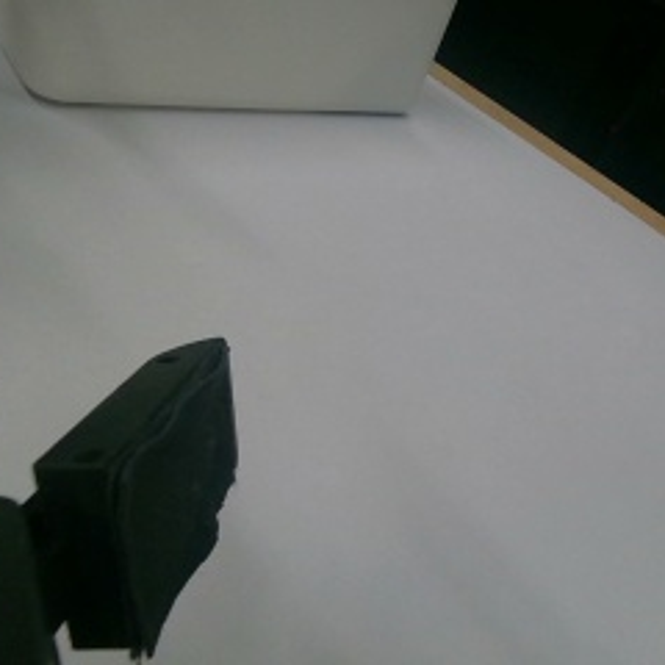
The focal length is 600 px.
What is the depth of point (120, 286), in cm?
23.5
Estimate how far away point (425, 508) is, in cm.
20.5
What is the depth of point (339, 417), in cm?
22.2
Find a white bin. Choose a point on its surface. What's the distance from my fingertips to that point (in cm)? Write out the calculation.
Where the fingertips would meet: pixel (458, 378), depth ≈ 11.2 cm
White bin: pixel (220, 54), depth ≈ 34.4 cm
Ahead = object depth − fingertip depth = 34.4 − 11.2 = 23.2 cm
Right of the fingertips ≈ -11.8 cm
Down from the fingertips ≈ -17.0 cm
Straight-line distance = √(ahead² + right² + down²) = √(23.2² + (-11.8)² + (-17.0)²) = 31.1 cm
